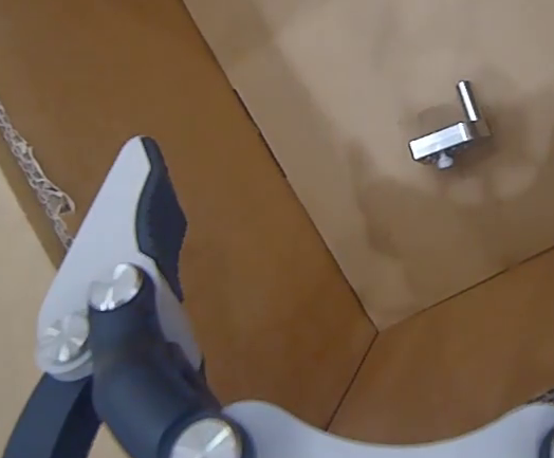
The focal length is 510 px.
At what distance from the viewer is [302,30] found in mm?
294

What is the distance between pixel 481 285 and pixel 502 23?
0.151 metres

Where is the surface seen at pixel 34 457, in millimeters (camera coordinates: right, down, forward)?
(-36, 34, 94)

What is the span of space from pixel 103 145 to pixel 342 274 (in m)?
0.161

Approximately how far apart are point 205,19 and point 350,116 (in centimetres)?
11.4

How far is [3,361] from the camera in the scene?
0.214m

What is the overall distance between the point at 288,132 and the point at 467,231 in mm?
125

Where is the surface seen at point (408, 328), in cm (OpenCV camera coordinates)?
(7.3, 5.9, 30.1)

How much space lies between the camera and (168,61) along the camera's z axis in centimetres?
28.7

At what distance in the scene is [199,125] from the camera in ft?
0.933

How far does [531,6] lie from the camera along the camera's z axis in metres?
0.232

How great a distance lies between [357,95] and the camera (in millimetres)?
291

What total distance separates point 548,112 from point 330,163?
0.437 feet

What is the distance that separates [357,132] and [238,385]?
14.7cm

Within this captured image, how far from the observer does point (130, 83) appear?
258 millimetres

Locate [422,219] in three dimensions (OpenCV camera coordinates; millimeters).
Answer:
(81, -3, 295)

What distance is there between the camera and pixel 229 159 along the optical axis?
0.964 ft

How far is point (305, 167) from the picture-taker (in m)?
0.320
